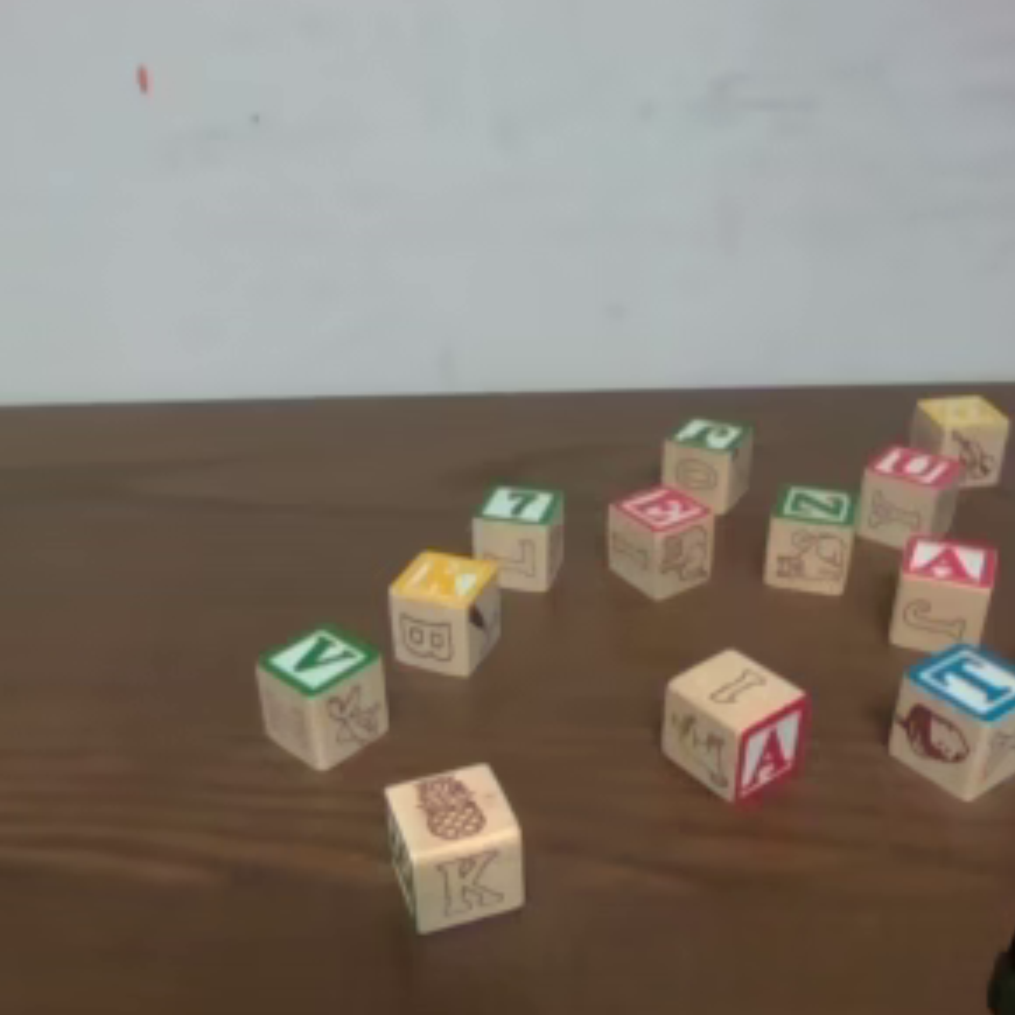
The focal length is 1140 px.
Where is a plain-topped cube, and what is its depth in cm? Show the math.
Location: (453, 824)
Edge pixels: (438, 774), (474, 917)
Span in the image = √((474 − 438)² + (917 − 774)²) = 147 px
Real span ≈ 3.9 cm
Depth = focal length × real span / span in the image = 1140 × 3.9 / 147 = 30.2 cm
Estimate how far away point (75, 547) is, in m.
0.500
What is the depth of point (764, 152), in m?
0.548
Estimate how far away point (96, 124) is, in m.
0.568
